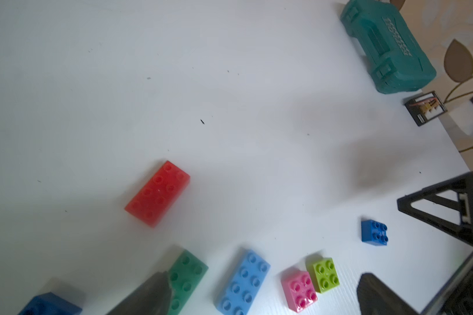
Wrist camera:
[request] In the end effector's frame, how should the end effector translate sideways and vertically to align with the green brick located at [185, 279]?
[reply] 76 millimetres left and 85 millimetres down
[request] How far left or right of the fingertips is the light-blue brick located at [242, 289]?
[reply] 22 millimetres left
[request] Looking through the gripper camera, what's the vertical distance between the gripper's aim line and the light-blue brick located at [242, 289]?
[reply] 109 millimetres down
